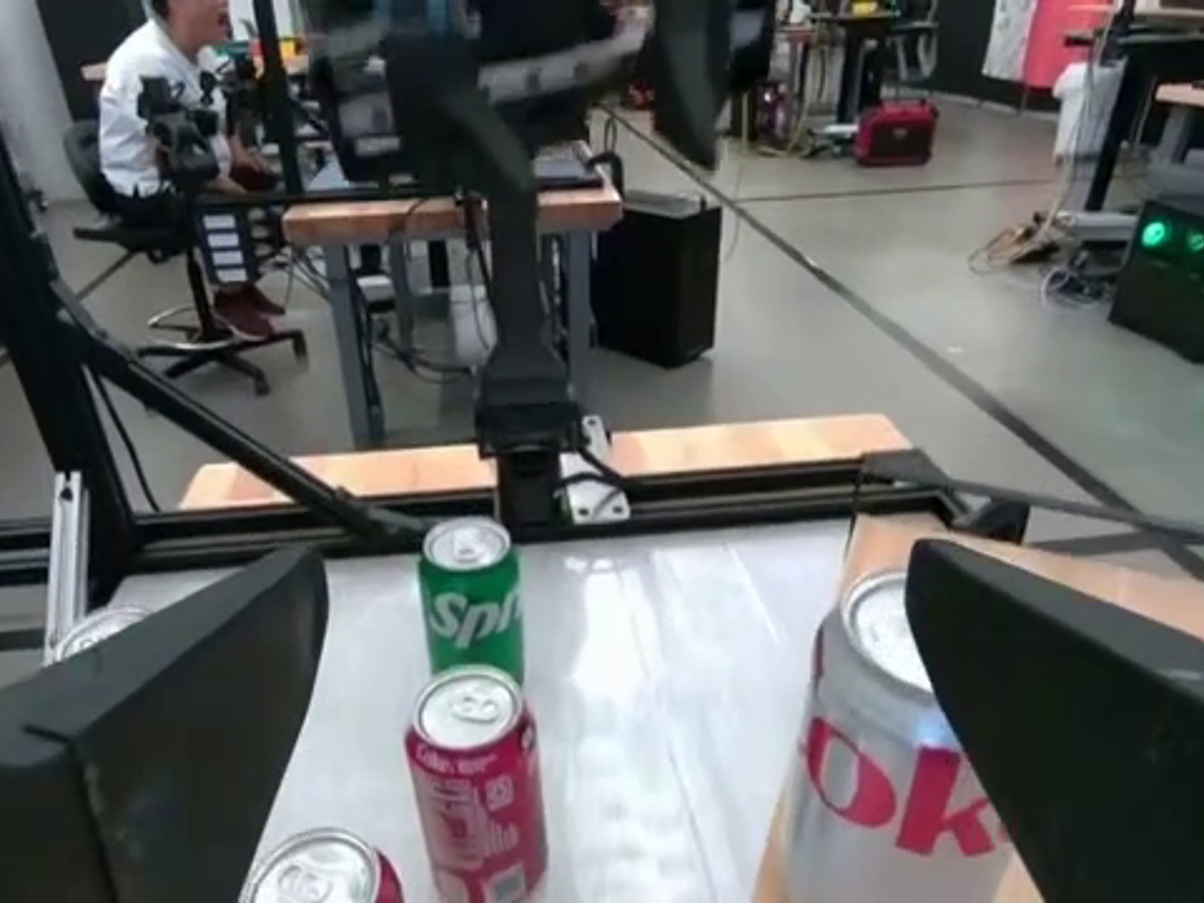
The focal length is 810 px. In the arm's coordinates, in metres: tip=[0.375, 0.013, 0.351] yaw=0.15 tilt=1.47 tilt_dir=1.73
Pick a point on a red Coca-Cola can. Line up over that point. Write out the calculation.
Red Coca-Cola can: pixel (324, 866)
Spot straight below the gripper: below the picture
Error right in the picture ≈ -0.114 m
Error up in the picture ≈ 0.125 m
Picture right, in the arm's axes = (cos(yaw), sin(yaw)) = (cos(0.15), sin(0.15)) = (0.989, 0.149)
Picture up, in the arm's axes = (-sin(yaw), cos(yaw)) = (-0.149, 0.989)
Move = error right · picture right + error up · picture up = -0.114 · (0.989, 0.149) + 0.125 · (-0.149, 0.989) = (-0.131, 0.107) m
Target = tip + move = (0.375, 0.013) + (-0.131, 0.107) = (0.244, 0.120) m
Length of the move = √((-0.131)² + 0.107²) = 0.169 m
Lined up to begin with (within 0.02 m)? 0.169 ≥ 0.02, so no
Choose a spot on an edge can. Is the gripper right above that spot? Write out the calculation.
Edge can: pixel (467, 550)
Spot straight below the gripper: below the picture
Error right in the picture ≈ -0.076 m
Error up in the picture ≈ 0.335 m
Picture right, in the arm's axes = (cos(yaw), sin(yaw)) = (cos(0.15), sin(0.15)) = (0.989, 0.149)
Picture up, in the arm's axes = (-sin(yaw), cos(yaw)) = (-0.149, 0.989)
Move = error right · picture right + error up · picture up = -0.076 · (0.989, 0.149) + 0.335 · (-0.149, 0.989) = (-0.125, 0.320) m
Target = tip + move = (0.375, 0.013) + (-0.125, 0.320) = (0.250, 0.333) m
Length of the move = √((-0.125)² + 0.320²) = 0.344 m
Lined up (within 0.02 m)? 0.344 ≥ 0.02, so no
